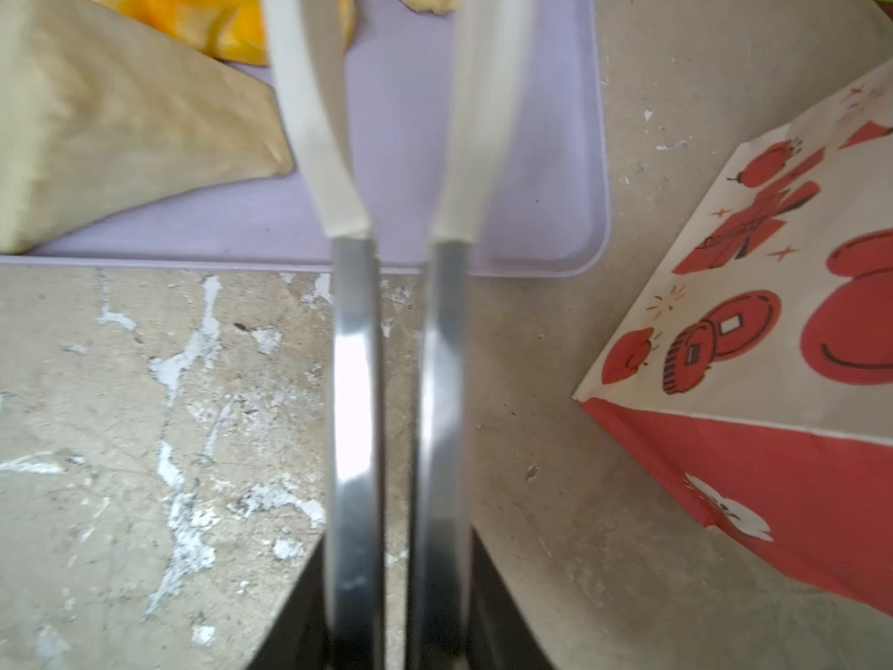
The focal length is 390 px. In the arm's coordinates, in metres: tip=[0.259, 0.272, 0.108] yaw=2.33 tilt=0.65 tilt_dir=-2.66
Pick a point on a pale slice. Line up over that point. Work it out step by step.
Pale slice: pixel (114, 120)
Going straight down, the gripper lands at: (398, 545)
Gap right in the picture ≈ -0.093 m
Gap up in the picture ≈ 0.120 m
Picture right, in the arm's axes = (cos(yaw), sin(yaw)) = (cos(2.33), sin(2.33)) = (-0.688, 0.725)
Picture up, in the arm's axes = (-sin(yaw), cos(yaw)) = (-0.725, -0.688)
Move = gap right × picture right + gap up × picture up = -0.093 × (-0.688, 0.725) + 0.120 × (-0.725, -0.688) = (-0.023, -0.150) m
New position = tip + move = (0.259, 0.272) + (-0.023, -0.150) = (0.236, 0.122) m
Length of the move = √((-0.023)² + (-0.150)²) = 0.152 m
Lined up to begin with (within 0.02 m)? 0.152 ≥ 0.02, so no
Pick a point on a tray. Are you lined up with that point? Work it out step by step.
Tray: pixel (247, 225)
Going straight down, the gripper lands at: (398, 545)
Gap right in the picture ≈ -0.058 m
Gap up in the picture ≈ 0.110 m
Picture right, in the arm's axes = (cos(yaw), sin(yaw)) = (cos(2.33), sin(2.33)) = (-0.688, 0.725)
Picture up, in the arm's axes = (-sin(yaw), cos(yaw)) = (-0.725, -0.688)
Move = gap right × picture right + gap up × picture up = -0.058 × (-0.688, 0.725) + 0.110 × (-0.725, -0.688) = (-0.040, -0.118) m
New position = tip + move = (0.259, 0.272) + (-0.040, -0.118) = (0.219, 0.154) m
Length of the move = √((-0.040)² + (-0.118)²) = 0.125 m
Lined up (within 0.02 m)? 0.125 ≥ 0.02, so no
